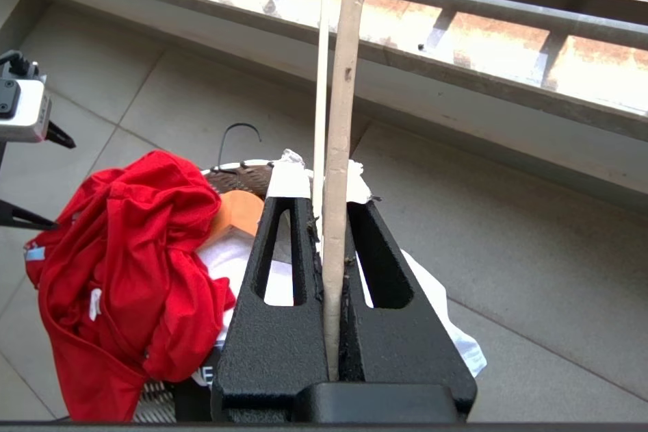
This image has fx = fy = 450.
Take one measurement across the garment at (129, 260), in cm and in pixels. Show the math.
True size ≈ 24.1 cm
Edge pixels: (104, 170), (164, 380)
Size in the image = sqrt((164 - 104)^2 + (380 - 170)^2) = 218 px
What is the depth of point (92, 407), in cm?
46.6
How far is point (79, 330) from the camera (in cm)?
46.5
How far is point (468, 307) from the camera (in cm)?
68.8
